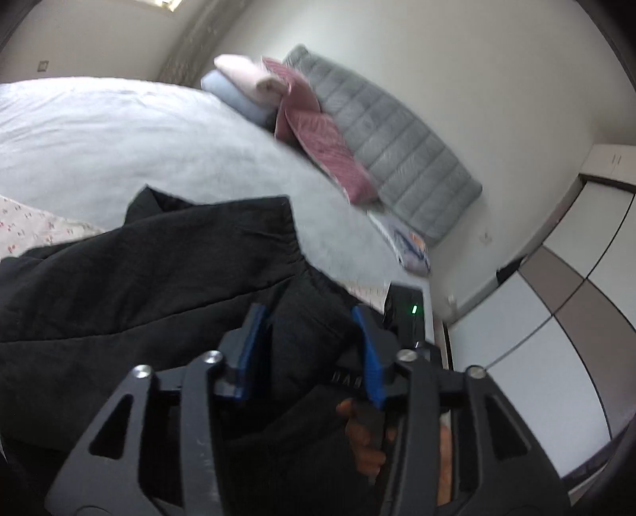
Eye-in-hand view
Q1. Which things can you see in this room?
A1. bed, pillows, headboard, wardrobe, dark cloth, gripper, hand

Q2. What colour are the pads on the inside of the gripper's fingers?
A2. The pads on the gripper's fingers are blue.

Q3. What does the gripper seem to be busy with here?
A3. handling or folding dark clothing

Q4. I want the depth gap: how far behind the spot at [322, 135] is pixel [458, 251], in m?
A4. 0.31m

